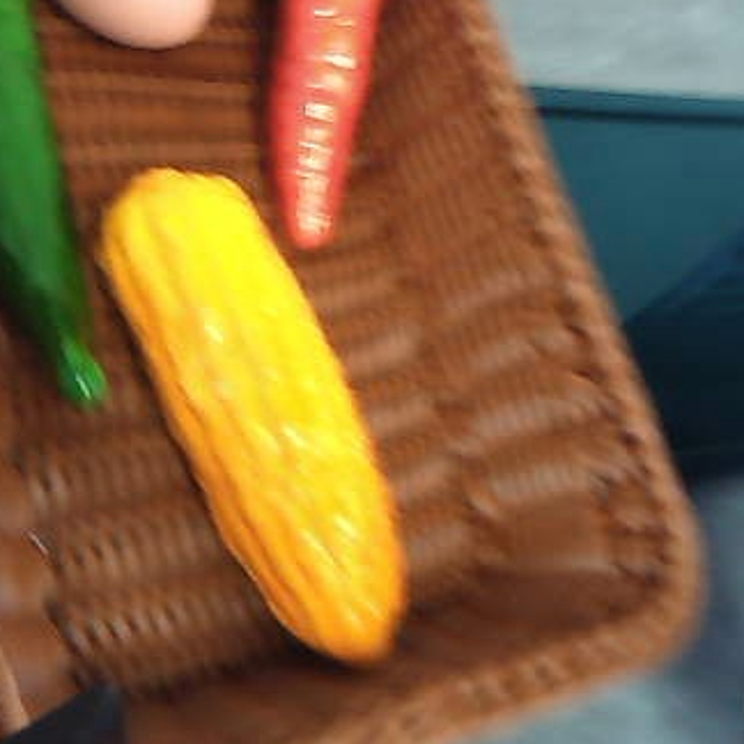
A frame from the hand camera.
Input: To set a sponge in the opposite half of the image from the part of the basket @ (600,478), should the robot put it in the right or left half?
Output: Left.
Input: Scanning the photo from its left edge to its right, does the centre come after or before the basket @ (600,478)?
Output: Before.
